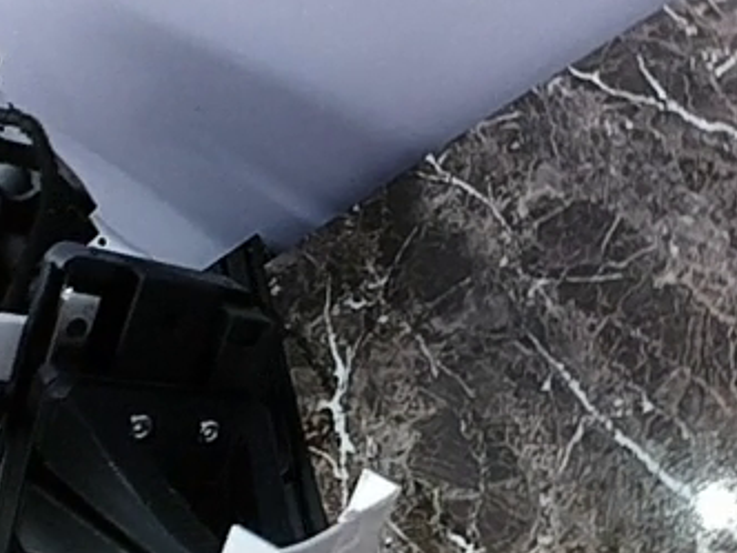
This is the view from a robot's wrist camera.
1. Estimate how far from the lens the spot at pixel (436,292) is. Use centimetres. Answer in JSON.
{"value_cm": 58.8}
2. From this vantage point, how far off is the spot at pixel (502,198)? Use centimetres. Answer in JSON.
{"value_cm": 61.9}
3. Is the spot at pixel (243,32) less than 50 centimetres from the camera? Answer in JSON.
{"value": false}
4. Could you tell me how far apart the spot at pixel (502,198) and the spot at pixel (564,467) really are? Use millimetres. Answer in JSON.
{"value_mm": 259}
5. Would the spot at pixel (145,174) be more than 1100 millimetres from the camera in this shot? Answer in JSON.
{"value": false}
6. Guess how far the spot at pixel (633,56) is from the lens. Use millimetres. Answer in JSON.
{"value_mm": 654}
